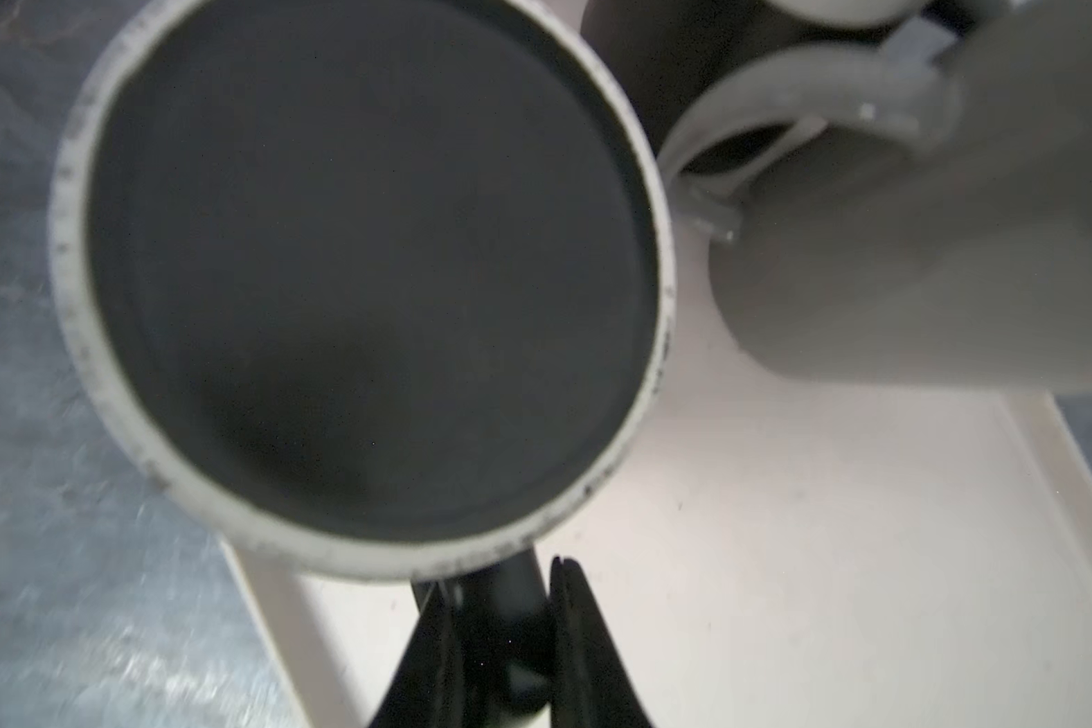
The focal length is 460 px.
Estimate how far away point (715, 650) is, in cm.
16.1
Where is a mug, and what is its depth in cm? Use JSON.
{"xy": [363, 260], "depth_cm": 6.0}
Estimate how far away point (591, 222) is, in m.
0.07
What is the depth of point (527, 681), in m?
0.06
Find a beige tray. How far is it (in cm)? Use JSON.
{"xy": [856, 560], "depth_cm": 16.8}
